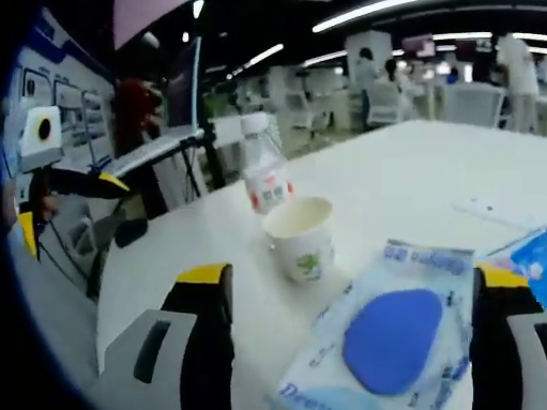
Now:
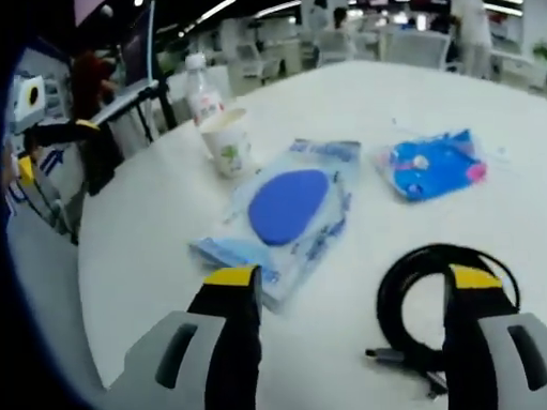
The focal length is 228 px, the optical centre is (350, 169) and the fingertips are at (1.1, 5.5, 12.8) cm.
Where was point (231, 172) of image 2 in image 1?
[306, 281]
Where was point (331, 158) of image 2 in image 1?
[438, 271]
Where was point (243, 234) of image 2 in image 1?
[339, 379]
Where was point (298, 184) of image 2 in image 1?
[404, 310]
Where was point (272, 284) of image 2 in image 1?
out of view
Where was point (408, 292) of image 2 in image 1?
out of view
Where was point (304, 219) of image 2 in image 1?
[419, 360]
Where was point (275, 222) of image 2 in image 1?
[383, 364]
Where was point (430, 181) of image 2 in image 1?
[544, 291]
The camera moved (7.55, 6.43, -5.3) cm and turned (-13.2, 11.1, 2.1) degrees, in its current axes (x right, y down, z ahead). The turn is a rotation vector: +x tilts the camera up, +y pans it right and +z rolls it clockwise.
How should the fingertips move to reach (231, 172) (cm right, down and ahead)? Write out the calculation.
Same point in image 1: (306, 281)
Lens distortion: too large to triangulate
Estimated depth ≈ 28.0 cm
Right of the camera ≈ -16.2 cm
Down from the camera ≈ 0.5 cm
From the fingertips = (right, down, depth) - fingertips = (-16.2, 0.5, 28.0) - (1.1, 5.5, 12.8) = (-17.3, -5.0, 15.2) cm
Would closing now pinch that exact spot? no
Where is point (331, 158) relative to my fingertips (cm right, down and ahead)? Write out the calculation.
Same point in image 1: (438, 271)
Lens distortion: too large to triangulate
Estimated depth ≈ 28.9 cm
Right of the camera = (x - centre x) * depth / focal length = (331 - 350) * 28.9 / 228 = -2.4 cm
Down from the camera = (y - centre y) * depth / focal length = (158 - 169) * 28.9 / 228 = -1.4 cm
From the fingertips = (right, down, depth) - fingertips = (-2.4, -1.4, 28.9) - (1.1, 5.5, 12.8) = (-3.5, -6.9, 16.1) cm
Would closing now pinch that exact spot? no
